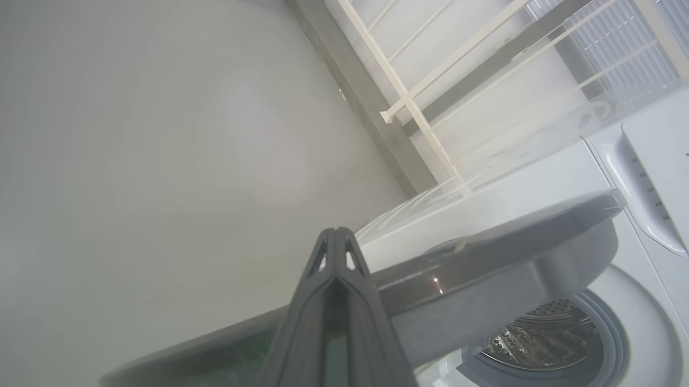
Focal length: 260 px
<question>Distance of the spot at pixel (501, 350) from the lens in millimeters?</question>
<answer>Close to 531 millimetres.</answer>
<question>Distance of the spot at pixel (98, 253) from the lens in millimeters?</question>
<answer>Close to 475 millimetres.</answer>
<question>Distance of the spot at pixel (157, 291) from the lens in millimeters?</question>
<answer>Close to 511 millimetres.</answer>
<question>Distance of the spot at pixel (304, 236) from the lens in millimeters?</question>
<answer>Close to 766 millimetres.</answer>
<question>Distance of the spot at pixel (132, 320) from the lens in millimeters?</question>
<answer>Close to 467 millimetres.</answer>
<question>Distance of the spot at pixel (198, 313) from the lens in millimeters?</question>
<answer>Close to 539 millimetres.</answer>
